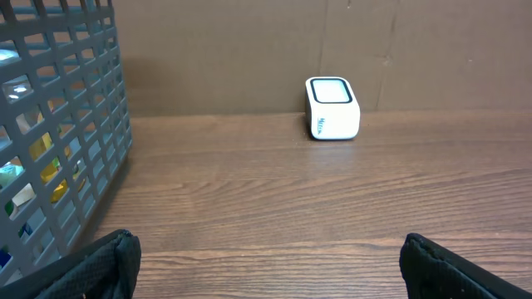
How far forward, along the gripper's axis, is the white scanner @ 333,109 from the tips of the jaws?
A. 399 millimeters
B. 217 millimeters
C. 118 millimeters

A

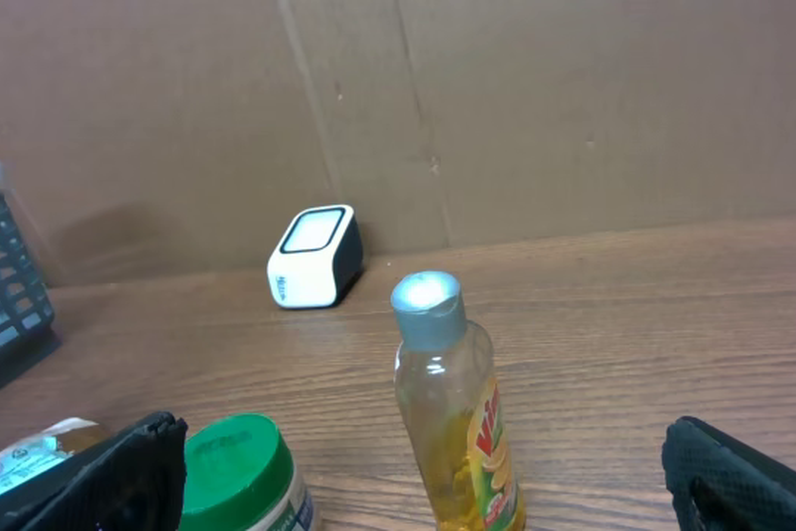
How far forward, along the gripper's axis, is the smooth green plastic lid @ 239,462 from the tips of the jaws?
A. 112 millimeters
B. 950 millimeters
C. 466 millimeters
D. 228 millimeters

A

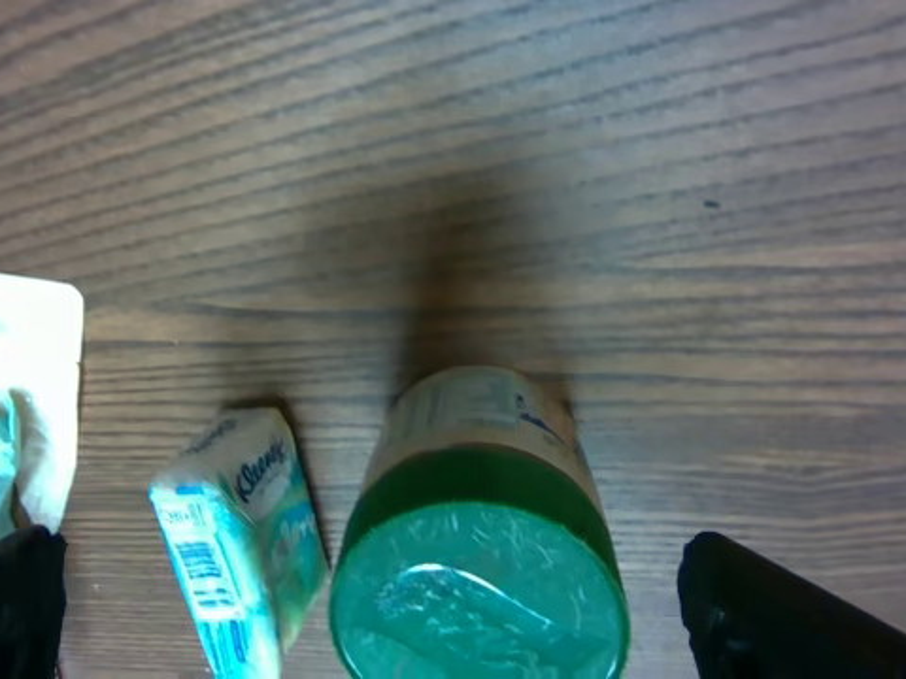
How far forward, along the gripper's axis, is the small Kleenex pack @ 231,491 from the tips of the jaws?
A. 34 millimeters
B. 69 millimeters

B

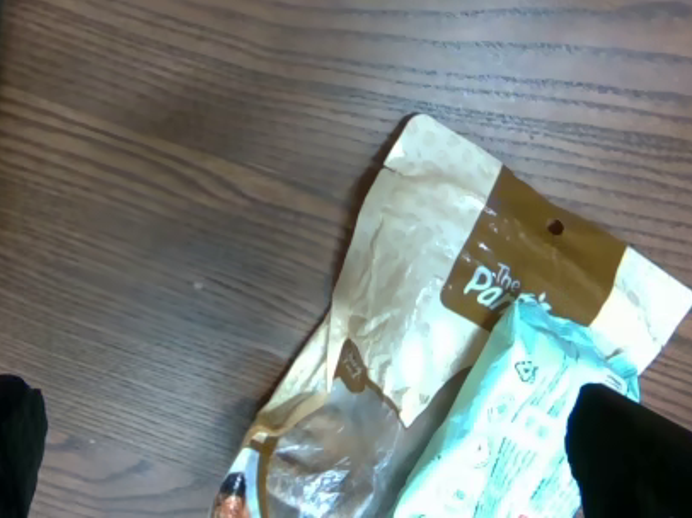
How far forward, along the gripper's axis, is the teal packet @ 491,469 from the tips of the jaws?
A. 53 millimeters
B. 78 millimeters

B

